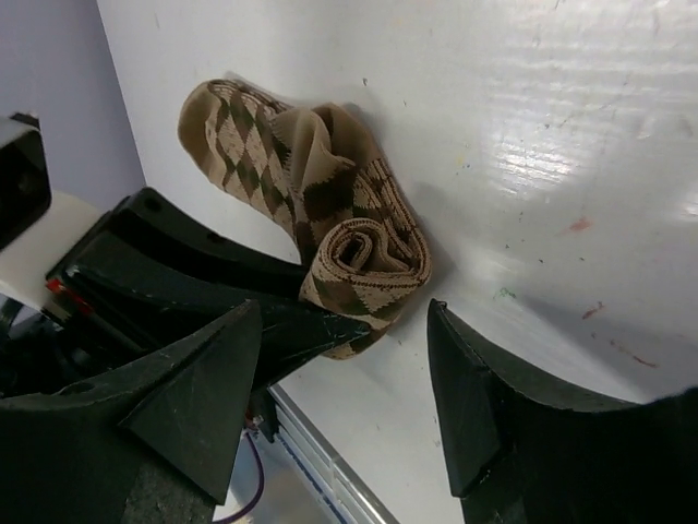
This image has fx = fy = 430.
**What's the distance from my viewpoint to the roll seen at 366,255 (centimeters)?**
approximately 16.7 cm

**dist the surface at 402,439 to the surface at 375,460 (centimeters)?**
approximately 5.4 cm

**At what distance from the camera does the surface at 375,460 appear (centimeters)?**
approximately 29.2 cm

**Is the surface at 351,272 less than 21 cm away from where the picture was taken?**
yes

